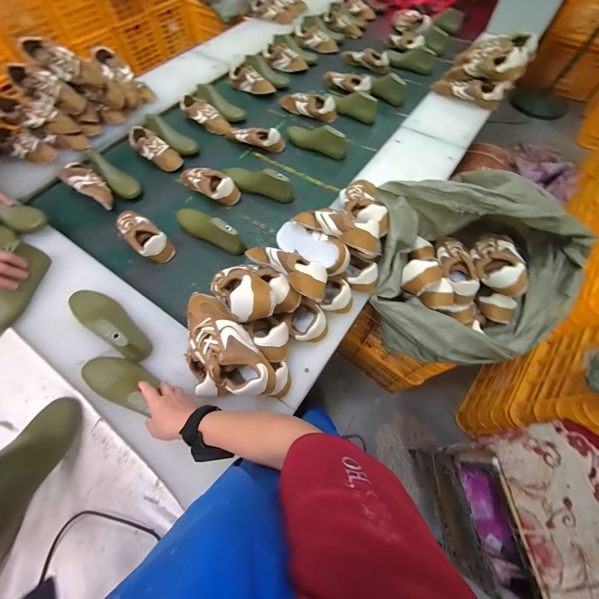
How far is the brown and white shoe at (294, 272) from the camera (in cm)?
56.3
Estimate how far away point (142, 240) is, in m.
0.74
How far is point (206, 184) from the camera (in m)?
0.83
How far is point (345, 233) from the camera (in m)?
0.59
